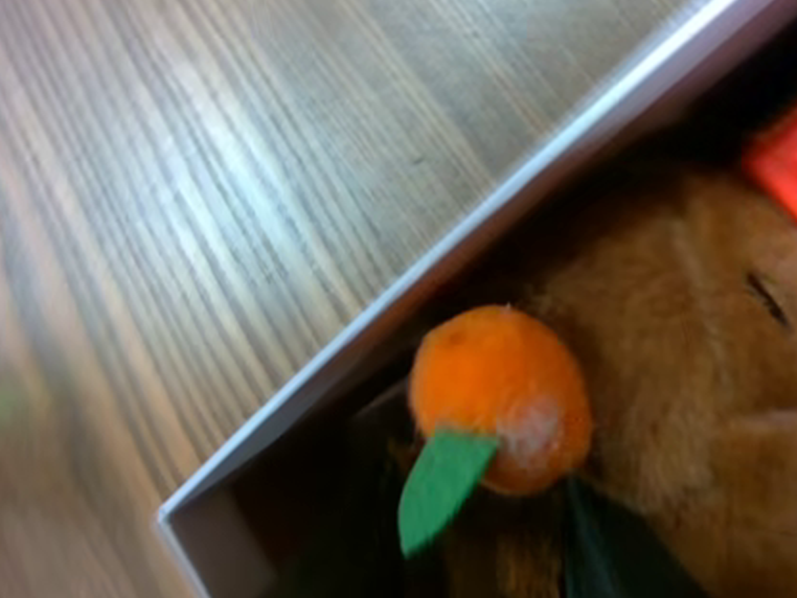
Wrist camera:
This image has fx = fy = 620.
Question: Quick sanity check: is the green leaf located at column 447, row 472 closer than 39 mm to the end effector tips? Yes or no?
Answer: yes

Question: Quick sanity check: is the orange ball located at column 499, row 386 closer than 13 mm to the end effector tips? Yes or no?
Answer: no

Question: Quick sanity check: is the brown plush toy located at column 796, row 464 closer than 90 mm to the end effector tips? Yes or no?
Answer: yes

